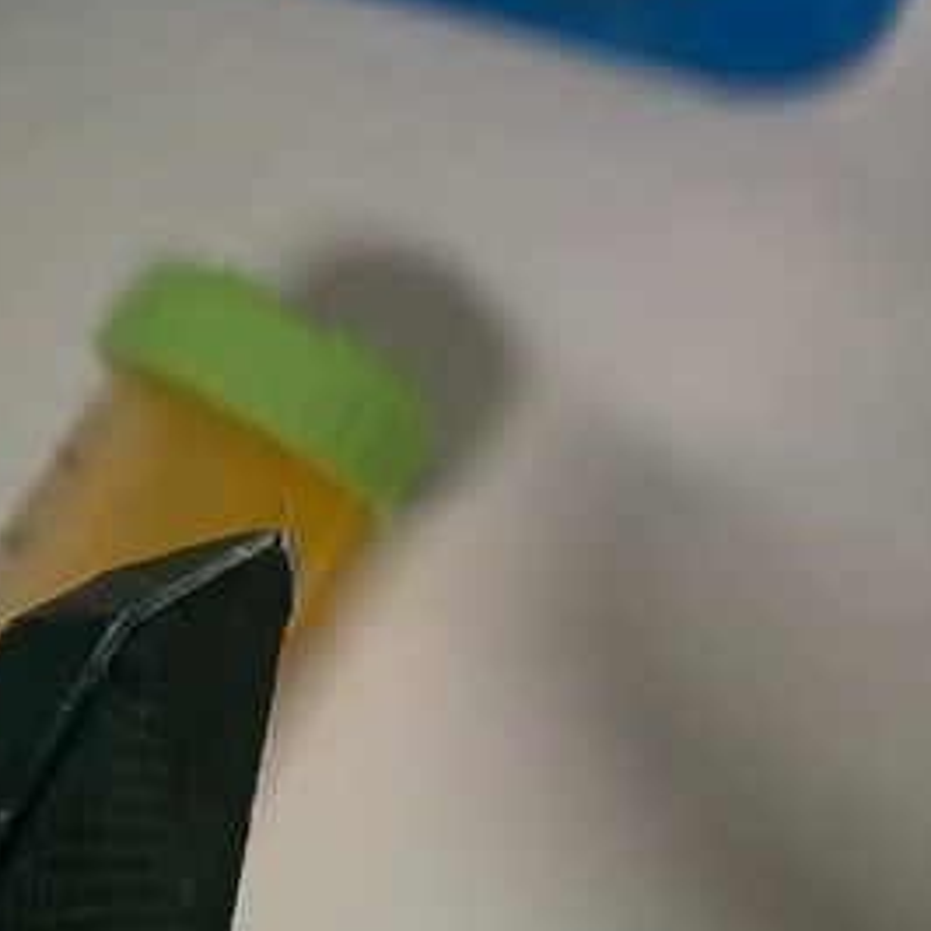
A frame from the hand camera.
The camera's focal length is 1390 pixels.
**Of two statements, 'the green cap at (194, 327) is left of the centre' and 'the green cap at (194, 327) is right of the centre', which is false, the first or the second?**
the second

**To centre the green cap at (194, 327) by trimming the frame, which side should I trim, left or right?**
right

